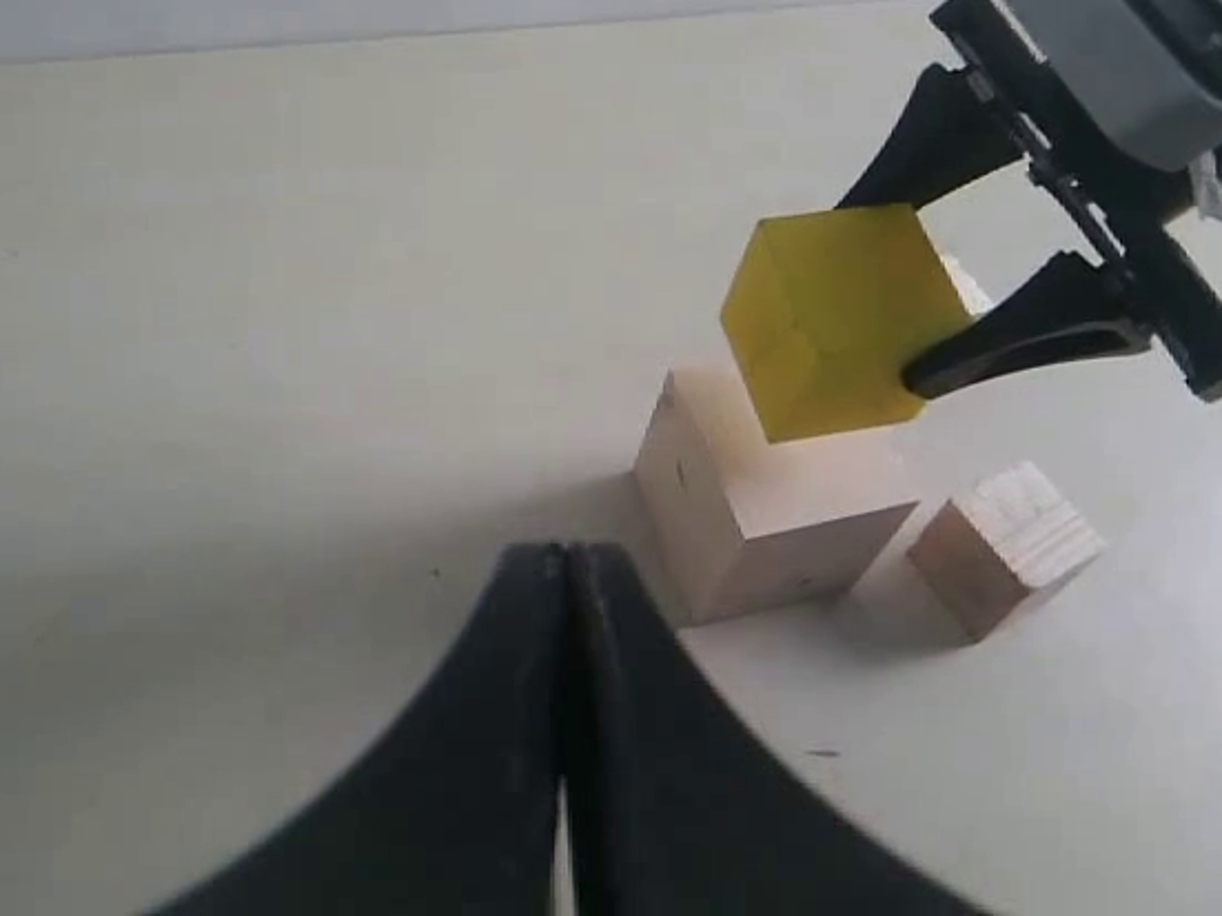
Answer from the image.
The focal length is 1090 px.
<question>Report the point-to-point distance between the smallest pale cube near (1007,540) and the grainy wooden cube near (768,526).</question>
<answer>12.0 cm.</answer>
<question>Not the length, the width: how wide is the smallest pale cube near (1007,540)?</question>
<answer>6.9 cm.</answer>
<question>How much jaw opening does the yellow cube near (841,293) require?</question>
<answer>8.0 cm.</answer>
